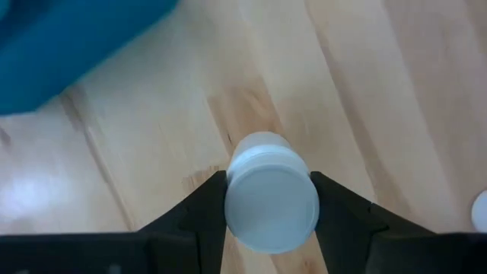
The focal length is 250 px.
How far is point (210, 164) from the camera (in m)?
0.175
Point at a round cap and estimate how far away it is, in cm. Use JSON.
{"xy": [229, 191], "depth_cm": 8.8}
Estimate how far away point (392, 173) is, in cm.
16.4
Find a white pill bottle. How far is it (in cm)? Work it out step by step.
Position in the image: (270, 201)
Endpoints: (227, 192), (316, 192)
Size in pixels = 316 − 227 = 89 px
Physical size ≈ 3.2 cm
Distance = focal length × physical size ÷ size in pixels = 250 × 3.2 ÷ 89 = 9.0 cm
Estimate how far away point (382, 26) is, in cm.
15.5
